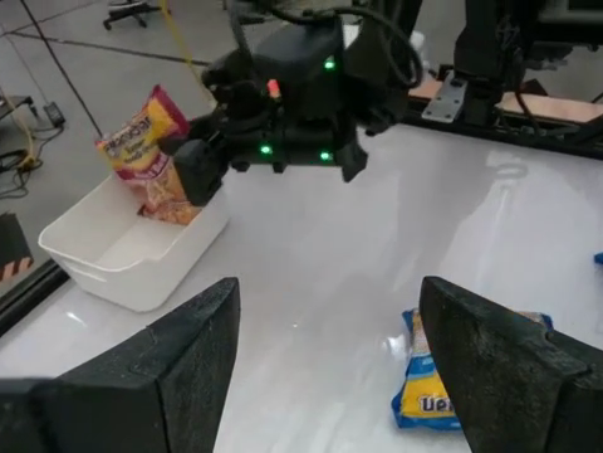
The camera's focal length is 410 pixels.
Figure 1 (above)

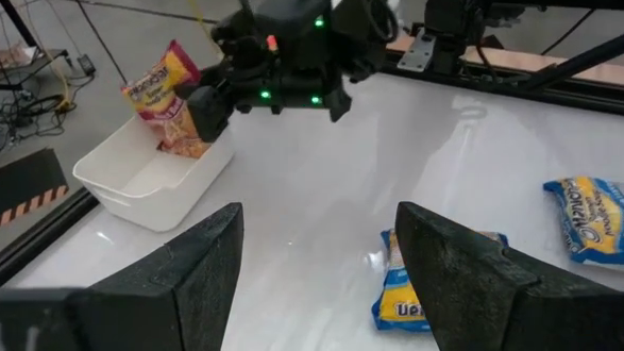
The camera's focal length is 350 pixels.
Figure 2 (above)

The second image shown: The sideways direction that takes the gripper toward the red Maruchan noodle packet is left.
